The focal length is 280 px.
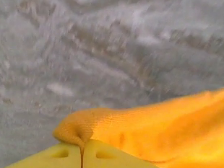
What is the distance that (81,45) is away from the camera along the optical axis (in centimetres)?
37.3

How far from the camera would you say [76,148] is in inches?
3.35

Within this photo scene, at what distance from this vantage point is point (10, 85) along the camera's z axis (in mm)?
318

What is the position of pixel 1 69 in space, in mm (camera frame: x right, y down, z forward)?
(-129, -16, 321)

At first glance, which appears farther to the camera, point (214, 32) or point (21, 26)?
point (214, 32)

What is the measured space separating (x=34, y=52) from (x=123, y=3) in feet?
0.545

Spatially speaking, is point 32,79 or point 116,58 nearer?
point 32,79

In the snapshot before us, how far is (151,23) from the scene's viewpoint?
1.416 feet

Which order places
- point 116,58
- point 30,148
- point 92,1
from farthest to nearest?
point 92,1
point 116,58
point 30,148

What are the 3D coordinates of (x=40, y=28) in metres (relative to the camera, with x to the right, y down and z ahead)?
(-0.094, -0.073, 0.360)

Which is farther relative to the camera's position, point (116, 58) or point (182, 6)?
point (182, 6)

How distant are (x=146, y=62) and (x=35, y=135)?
0.595ft

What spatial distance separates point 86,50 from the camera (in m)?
0.372

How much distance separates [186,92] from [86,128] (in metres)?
0.327

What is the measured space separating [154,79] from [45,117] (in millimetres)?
158

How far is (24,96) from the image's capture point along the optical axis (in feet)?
1.048

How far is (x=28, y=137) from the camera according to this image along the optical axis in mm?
305

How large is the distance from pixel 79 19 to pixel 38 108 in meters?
0.142

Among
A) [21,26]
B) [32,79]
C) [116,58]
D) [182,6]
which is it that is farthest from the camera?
[182,6]

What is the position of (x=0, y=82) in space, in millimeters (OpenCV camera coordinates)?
(-128, -1, 315)

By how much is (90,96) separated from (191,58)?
17.4 cm

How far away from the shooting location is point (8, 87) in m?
0.316

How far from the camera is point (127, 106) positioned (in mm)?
363
